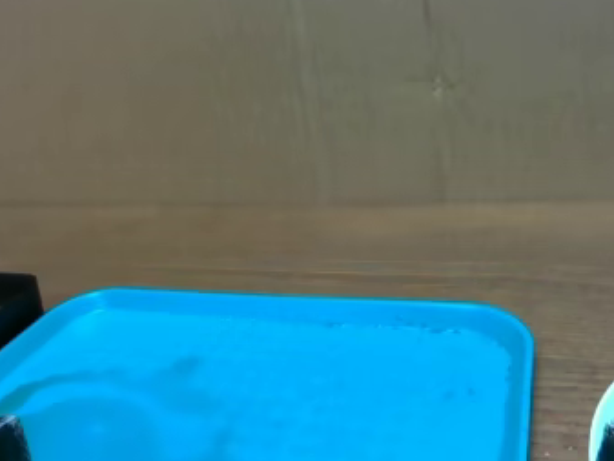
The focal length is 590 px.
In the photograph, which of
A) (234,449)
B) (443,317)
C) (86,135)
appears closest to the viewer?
(234,449)

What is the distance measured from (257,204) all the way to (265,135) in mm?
89

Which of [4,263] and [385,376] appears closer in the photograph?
[385,376]

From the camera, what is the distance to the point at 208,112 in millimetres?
719

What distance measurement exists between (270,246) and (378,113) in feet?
0.600

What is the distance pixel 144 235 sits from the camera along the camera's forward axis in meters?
0.709

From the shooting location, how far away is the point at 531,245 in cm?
52.1

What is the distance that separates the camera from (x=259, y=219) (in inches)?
27.24

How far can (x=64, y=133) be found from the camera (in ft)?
2.736

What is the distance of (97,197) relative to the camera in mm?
858

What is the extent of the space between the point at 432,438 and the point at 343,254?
25.6cm

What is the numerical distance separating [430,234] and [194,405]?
0.945 feet

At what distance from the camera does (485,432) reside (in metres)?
0.331

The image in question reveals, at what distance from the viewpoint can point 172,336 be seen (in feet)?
1.601

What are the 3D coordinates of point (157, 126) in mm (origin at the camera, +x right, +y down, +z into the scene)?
(-192, -133, 760)

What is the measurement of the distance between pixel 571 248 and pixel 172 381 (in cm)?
34.4

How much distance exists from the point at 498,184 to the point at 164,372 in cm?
38.2

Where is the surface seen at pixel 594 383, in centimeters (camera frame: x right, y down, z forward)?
(17.3, 9.2, 35.2)

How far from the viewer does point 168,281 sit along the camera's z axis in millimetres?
583

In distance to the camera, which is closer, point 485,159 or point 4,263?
point 485,159

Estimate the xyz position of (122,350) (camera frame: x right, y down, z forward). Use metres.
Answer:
(-0.150, 0.098, 0.481)

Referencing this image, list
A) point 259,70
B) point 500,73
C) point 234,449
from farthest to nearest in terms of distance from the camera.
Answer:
point 259,70 → point 500,73 → point 234,449

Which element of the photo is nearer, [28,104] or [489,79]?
[489,79]
